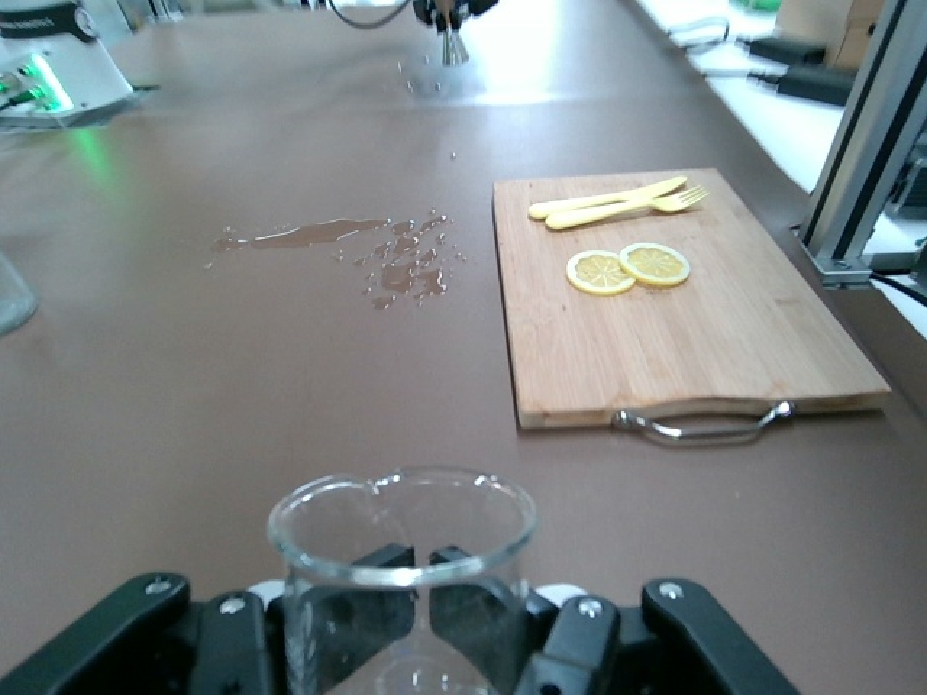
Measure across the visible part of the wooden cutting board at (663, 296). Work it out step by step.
Physical span ≈ 23.7 cm
Edge pixels: (504, 306), (809, 288)
Span in pixels = sqrt((809 - 504)^2 + (306 - 288)^2) = 306 px
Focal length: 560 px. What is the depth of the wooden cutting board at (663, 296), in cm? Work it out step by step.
Distance = focal length * physical span / span in pixels = 560 * 23.7 / 306 = 43.4 cm
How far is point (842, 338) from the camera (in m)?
0.390
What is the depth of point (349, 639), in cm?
10.0
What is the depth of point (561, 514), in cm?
32.2
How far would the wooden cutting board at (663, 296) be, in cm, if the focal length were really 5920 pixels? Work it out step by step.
Distance = focal length * physical span / span in pixels = 5920 * 23.7 / 306 = 458.5 cm
